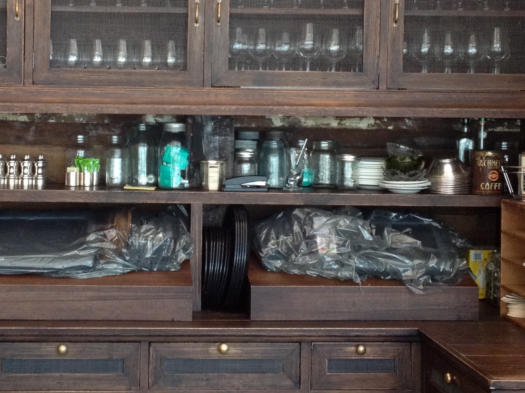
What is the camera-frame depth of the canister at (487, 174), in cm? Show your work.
Edge pixels: (487, 150), (487, 193)
Actual size across the line of sight ~ 14.5 cm
Size in the image = 193 - 150 = 43 px
Focal length ~ 1300 px
Depth = focal length * actual size / size in the image = 1300 * 14.5 / 43 = 438.4 cm
